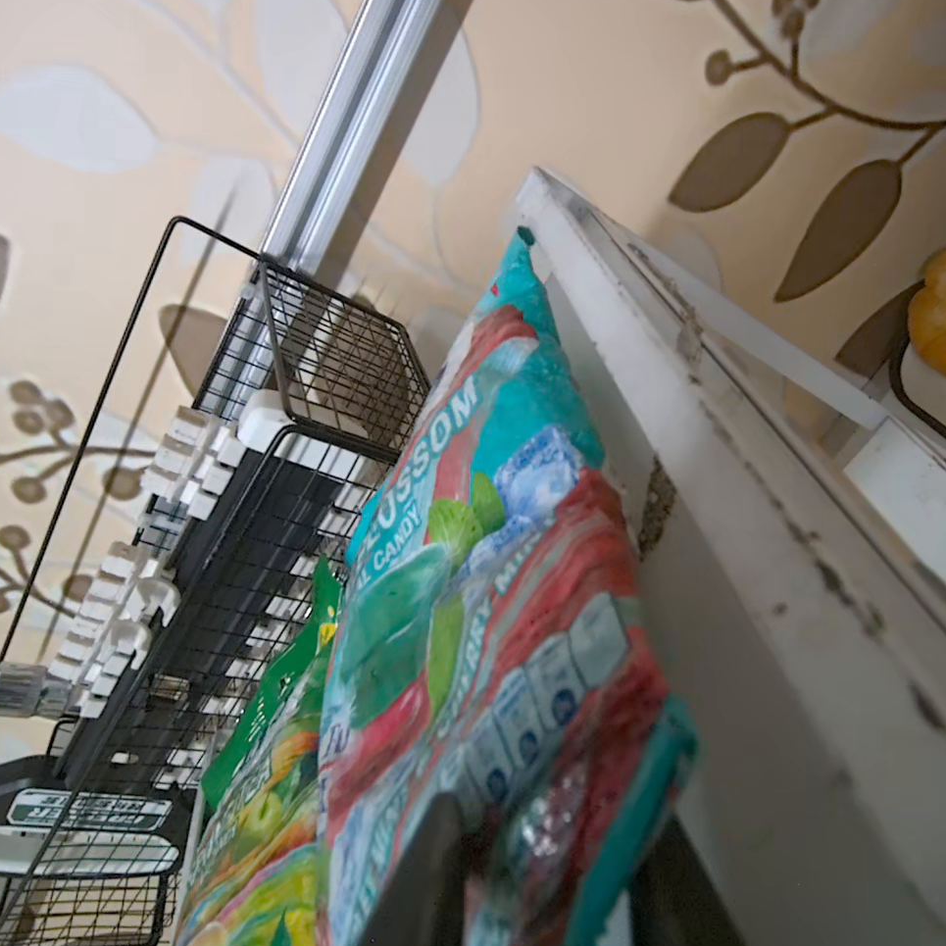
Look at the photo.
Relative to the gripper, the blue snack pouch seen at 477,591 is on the left.
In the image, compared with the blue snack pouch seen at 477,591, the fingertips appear lower.
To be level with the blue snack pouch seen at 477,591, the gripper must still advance 36 mm.
